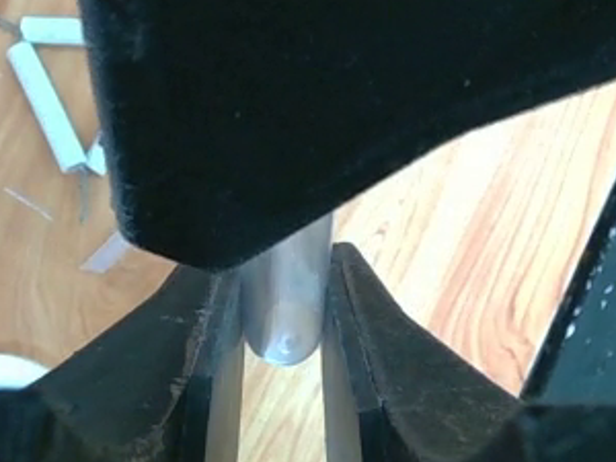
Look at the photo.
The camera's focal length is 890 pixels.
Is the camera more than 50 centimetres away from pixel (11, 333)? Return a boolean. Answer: false
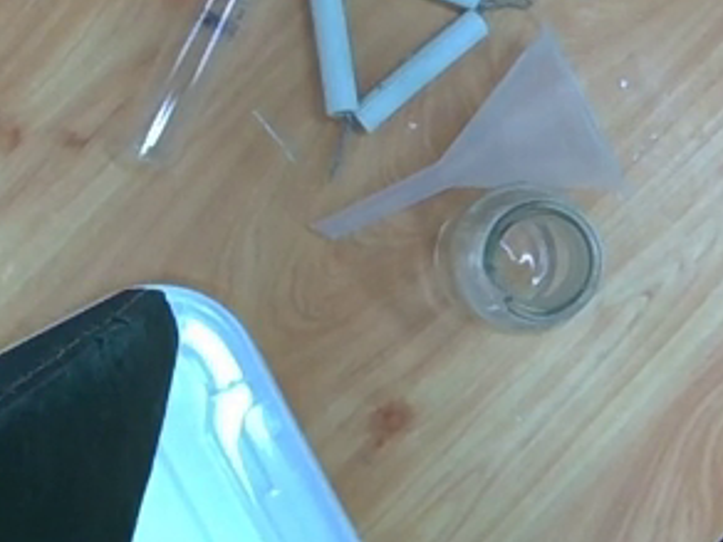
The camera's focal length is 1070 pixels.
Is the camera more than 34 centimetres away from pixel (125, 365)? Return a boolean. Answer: false
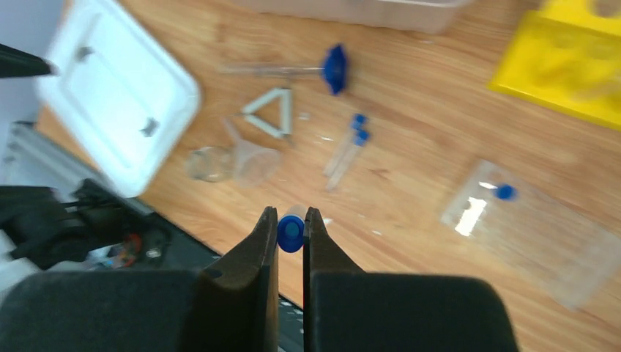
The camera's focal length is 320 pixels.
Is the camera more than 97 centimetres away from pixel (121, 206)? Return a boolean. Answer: false
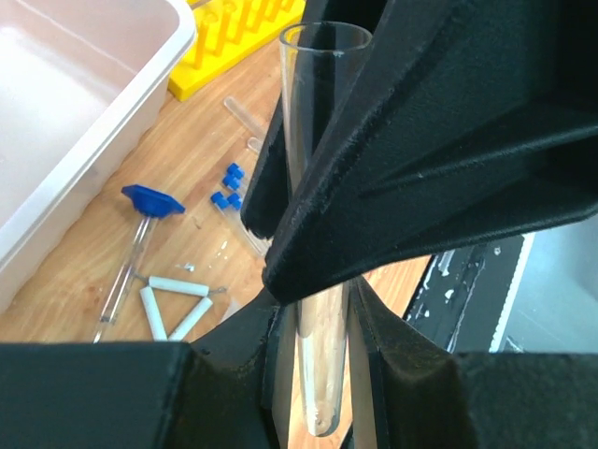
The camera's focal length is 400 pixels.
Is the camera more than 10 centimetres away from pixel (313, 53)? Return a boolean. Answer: false
